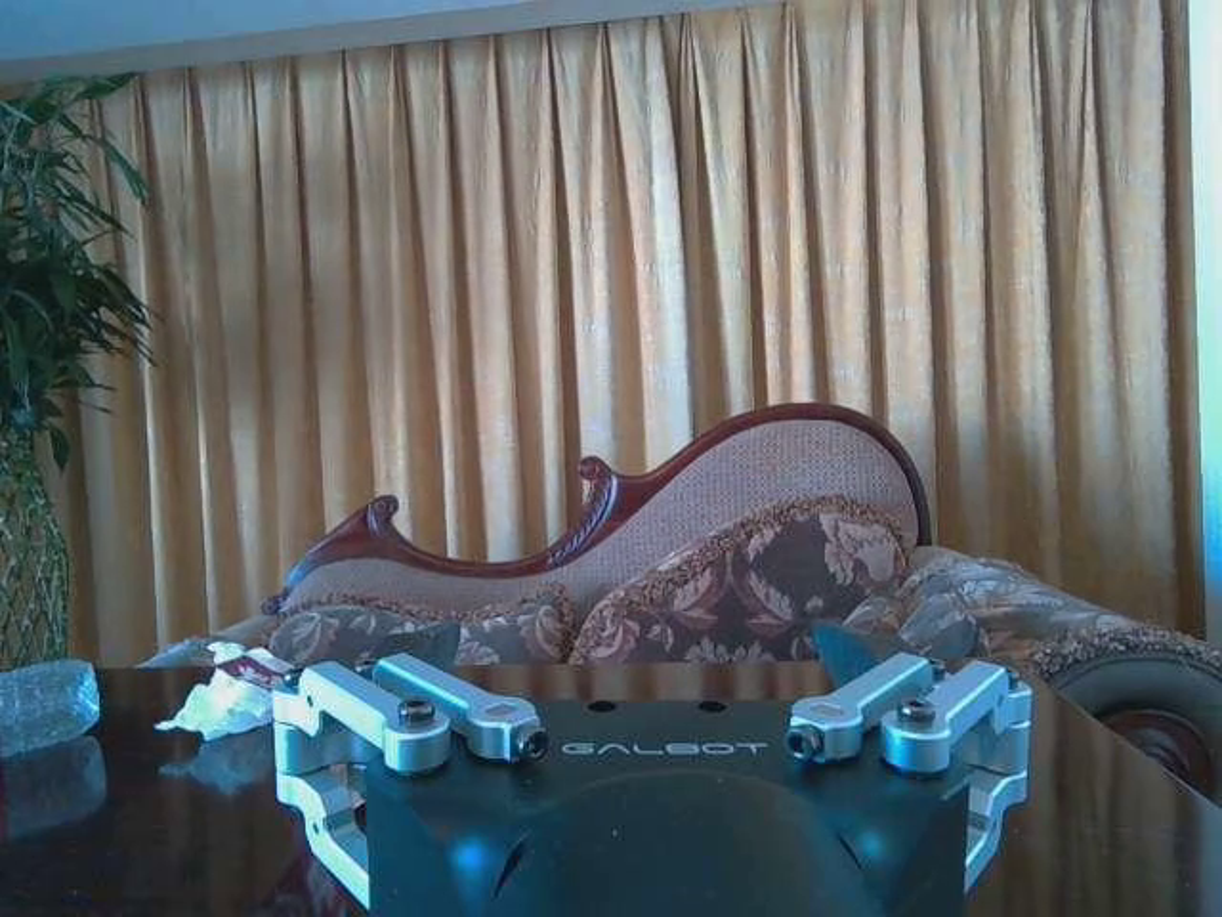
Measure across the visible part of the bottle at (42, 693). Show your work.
Real size: about 6.1 cm
Endpoints: (36, 666), (55, 743)
Apparent size = sqrt((55 - 36)^2 + (743 - 666)^2) = 79 px
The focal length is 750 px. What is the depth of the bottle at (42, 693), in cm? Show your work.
Depth = focal length * real size / apparent size = 750 * 6.1 / 79 = 57.9 cm
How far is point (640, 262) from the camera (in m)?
2.38
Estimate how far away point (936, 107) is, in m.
2.30
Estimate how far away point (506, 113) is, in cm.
242.1
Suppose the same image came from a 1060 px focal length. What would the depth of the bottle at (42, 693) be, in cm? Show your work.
Depth = focal length * real size / apparent size = 1060 * 6.1 / 79 = 81.8 cm
